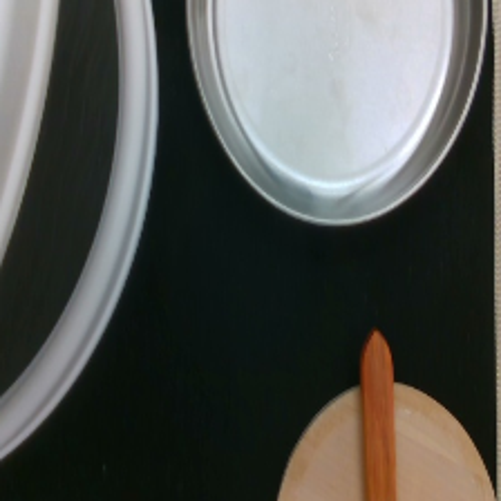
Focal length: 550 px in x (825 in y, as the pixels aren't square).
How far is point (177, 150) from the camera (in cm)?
31.6
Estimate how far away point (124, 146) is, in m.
0.300
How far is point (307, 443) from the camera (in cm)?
31.2
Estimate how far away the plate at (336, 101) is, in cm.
31.1
